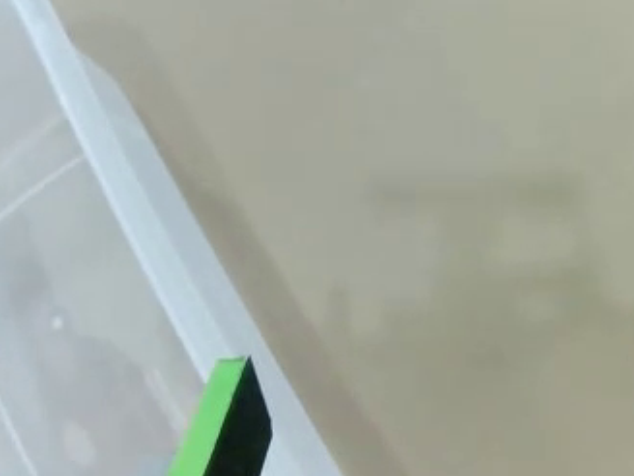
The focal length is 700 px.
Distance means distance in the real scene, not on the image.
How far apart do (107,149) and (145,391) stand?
14.2 cm

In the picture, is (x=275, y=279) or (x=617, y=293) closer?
(x=617, y=293)

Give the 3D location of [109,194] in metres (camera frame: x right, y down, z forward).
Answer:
(-0.063, -0.012, 0.205)

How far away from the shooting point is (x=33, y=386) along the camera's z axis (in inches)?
12.87

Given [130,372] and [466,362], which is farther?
[130,372]

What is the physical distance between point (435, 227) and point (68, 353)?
183mm

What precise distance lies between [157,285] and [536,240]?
0.153 meters

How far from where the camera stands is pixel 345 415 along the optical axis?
0.290 metres

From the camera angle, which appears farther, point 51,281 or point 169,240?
point 51,281

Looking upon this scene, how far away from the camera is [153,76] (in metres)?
0.317

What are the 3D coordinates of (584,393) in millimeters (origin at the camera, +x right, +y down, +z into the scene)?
(107, 65, 267)

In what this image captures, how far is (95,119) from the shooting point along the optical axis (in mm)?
210

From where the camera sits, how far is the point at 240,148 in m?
0.305

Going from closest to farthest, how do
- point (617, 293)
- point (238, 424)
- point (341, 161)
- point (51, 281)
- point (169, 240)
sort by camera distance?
point (238, 424) → point (169, 240) → point (617, 293) → point (341, 161) → point (51, 281)

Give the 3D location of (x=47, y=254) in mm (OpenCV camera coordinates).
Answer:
(-131, 10, 326)

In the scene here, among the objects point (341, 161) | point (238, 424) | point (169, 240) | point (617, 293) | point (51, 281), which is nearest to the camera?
point (238, 424)

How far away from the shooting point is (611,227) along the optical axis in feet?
0.871

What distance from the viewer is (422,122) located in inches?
11.23

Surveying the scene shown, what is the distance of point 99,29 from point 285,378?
18.8 centimetres

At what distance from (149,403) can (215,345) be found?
0.415 feet

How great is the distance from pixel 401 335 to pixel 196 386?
0.093 m

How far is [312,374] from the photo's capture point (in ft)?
0.964

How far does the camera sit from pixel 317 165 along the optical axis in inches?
11.64
